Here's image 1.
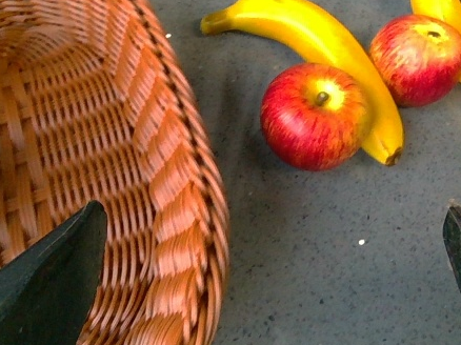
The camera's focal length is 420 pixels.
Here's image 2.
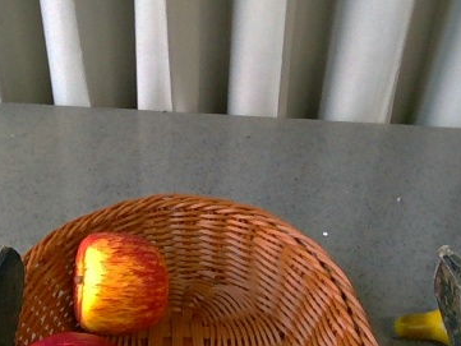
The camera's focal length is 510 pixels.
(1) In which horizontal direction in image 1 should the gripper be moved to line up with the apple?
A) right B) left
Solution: A
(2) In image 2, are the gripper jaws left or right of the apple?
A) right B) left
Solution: A
